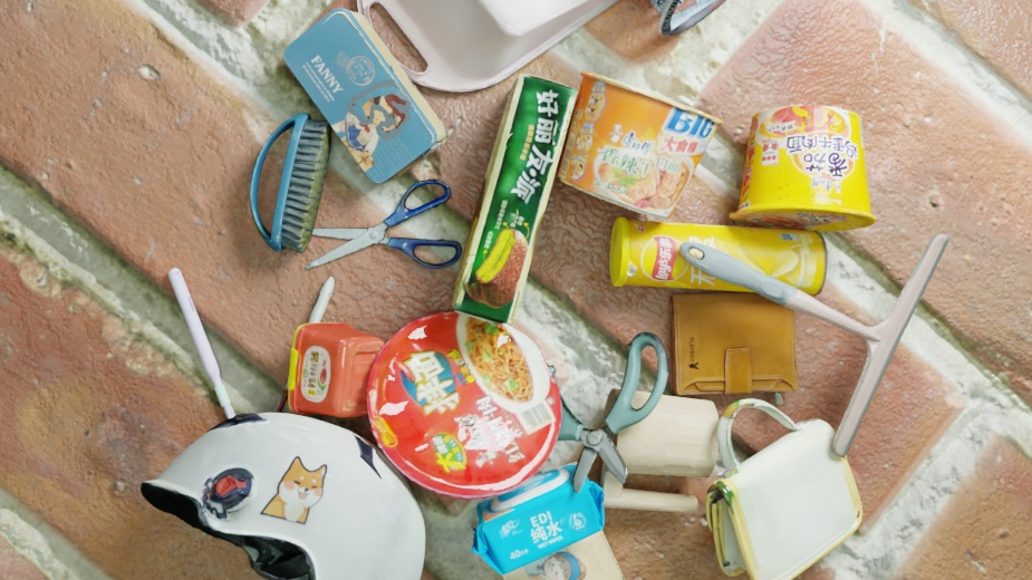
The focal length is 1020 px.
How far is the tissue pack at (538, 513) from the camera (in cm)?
102.9
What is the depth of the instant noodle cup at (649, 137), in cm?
102.2
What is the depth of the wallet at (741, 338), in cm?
107.7
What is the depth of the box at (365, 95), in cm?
103.6
